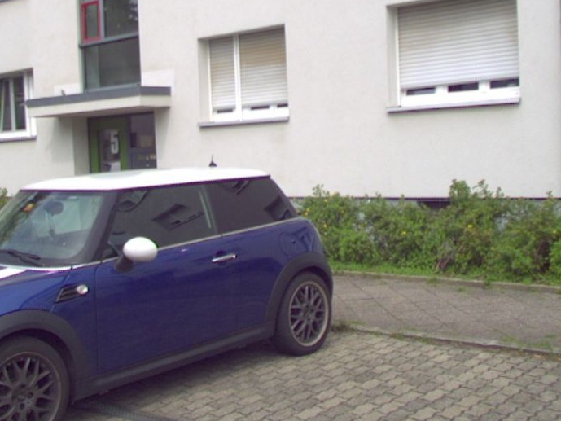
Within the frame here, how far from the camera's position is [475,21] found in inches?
406

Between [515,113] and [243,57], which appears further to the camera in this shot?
[243,57]

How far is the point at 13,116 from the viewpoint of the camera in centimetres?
1637

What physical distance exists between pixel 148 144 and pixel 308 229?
8537mm

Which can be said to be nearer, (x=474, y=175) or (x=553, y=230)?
(x=553, y=230)

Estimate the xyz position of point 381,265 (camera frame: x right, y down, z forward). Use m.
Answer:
(1.11, 0.58, 9.20)

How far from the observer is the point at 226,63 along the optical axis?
12736mm

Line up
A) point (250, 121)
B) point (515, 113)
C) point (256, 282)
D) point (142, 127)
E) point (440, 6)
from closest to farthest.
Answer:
1. point (256, 282)
2. point (515, 113)
3. point (440, 6)
4. point (250, 121)
5. point (142, 127)

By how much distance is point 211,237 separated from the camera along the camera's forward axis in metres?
5.43

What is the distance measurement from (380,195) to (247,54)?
3.69 m

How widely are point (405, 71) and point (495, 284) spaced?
3.75 meters

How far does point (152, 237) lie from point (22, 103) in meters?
12.3

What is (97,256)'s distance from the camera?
4.67 meters

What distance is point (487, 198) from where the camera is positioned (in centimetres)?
979

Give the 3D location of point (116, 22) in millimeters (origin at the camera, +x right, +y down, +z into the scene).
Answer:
(-3242, -3607, 15721)

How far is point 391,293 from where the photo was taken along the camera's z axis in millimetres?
8086

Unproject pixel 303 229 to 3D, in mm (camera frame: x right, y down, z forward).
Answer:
(159, 132, 6059)

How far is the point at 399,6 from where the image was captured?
35.7 ft

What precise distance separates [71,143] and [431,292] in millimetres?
8830

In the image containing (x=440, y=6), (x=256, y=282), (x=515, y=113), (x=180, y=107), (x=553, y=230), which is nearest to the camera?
(x=256, y=282)

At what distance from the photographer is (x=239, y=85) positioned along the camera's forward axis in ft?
41.3

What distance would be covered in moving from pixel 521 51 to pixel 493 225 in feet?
7.07
